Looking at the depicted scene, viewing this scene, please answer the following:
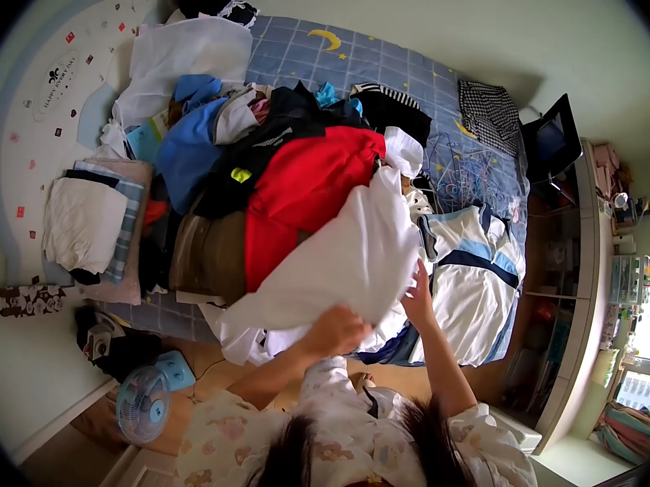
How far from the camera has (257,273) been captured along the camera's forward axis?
57.1 centimetres

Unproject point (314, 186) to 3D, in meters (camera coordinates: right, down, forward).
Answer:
(-0.025, -0.136, 0.589)

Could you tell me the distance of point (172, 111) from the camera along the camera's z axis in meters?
0.697

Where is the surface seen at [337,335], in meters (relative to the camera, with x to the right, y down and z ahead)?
(0.021, 0.158, 0.409)

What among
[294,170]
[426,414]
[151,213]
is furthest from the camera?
[151,213]

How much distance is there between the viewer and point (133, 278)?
26.69 inches

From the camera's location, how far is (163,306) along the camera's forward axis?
76.7 centimetres

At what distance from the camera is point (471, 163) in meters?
0.954

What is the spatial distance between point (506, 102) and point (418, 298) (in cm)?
134.4

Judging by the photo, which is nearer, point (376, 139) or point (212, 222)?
point (212, 222)

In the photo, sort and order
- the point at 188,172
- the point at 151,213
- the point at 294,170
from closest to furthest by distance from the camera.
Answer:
the point at 294,170, the point at 188,172, the point at 151,213

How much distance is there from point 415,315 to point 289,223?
1.136 ft

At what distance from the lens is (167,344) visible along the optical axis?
3.298 ft

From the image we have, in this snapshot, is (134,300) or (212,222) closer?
(212,222)

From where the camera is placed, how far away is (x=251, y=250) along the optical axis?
561 mm

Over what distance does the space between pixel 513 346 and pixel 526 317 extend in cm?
29.7

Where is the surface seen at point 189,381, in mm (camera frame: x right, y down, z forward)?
(-794, 802, 1142)

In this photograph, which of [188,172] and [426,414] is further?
[188,172]

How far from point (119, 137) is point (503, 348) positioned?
6.608 ft

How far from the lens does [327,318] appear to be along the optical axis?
431 millimetres

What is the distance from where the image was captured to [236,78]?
74.5 cm

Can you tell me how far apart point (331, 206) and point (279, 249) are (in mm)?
162

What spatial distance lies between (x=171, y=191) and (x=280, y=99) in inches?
19.33
